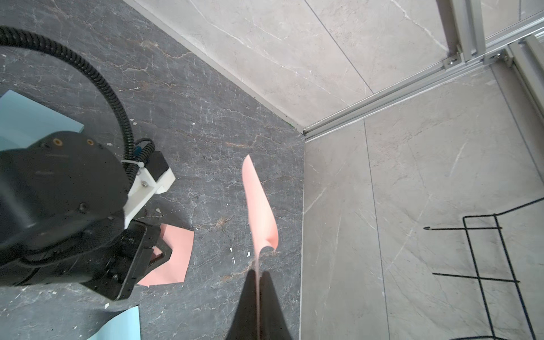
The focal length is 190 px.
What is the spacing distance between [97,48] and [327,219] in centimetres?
64.1

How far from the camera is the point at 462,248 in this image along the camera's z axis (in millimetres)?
358

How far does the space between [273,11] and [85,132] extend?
393mm

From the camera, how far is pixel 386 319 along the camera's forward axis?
410mm

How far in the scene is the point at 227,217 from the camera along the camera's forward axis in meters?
0.409

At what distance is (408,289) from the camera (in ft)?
1.304

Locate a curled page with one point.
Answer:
[259, 206]

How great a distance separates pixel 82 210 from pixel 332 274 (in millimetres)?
564

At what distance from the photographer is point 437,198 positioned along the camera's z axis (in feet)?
1.342

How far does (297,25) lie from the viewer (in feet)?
1.333

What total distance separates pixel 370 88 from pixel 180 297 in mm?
636

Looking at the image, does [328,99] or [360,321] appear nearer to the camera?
[360,321]

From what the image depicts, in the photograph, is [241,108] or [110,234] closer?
[110,234]

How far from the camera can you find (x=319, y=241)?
0.586 m

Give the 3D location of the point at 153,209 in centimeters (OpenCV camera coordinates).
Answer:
(-18.2, 6.1, 32.1)

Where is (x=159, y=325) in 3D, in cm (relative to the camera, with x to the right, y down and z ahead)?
(-15.7, 22.3, 29.3)

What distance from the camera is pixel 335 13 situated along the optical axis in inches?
14.96
